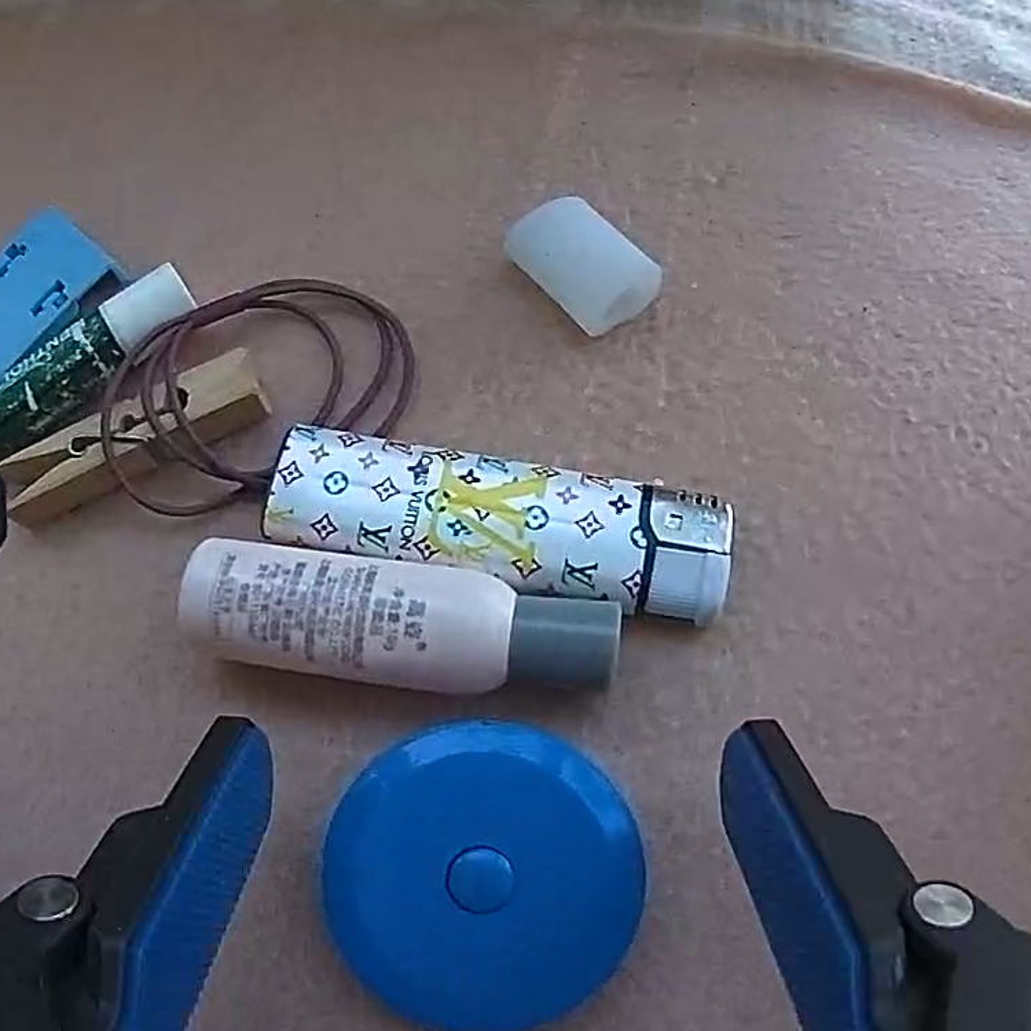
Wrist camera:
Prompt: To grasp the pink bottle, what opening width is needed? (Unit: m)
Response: About 0.020 metres.

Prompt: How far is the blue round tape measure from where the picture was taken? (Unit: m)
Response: About 0.117 metres.

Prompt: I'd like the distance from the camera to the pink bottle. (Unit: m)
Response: About 0.129 metres.

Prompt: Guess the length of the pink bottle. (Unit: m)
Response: About 0.072 metres.

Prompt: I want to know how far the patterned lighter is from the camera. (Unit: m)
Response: About 0.142 metres.

